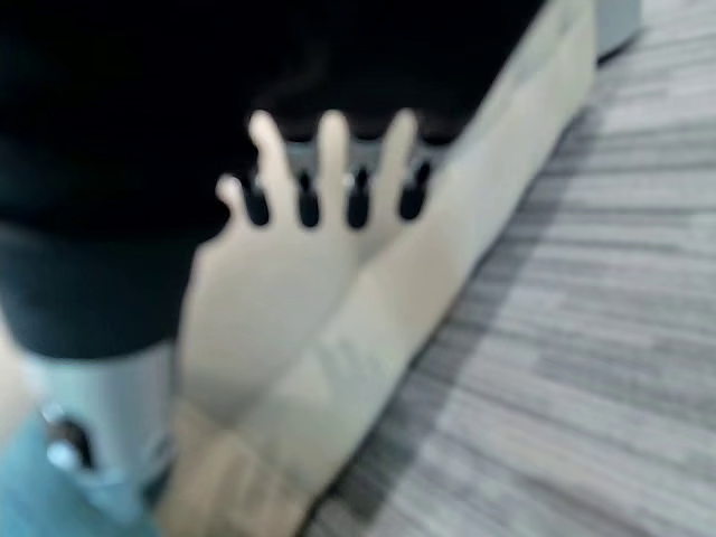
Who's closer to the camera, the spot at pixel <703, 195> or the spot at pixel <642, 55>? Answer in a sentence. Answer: That's the spot at pixel <703, 195>.
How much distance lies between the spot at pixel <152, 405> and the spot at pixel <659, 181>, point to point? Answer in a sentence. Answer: My estimate is 0.884 m.
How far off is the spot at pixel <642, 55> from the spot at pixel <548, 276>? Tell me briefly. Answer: 0.994 m
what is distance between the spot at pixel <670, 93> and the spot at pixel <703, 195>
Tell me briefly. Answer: About 0.452 m, straight-line.
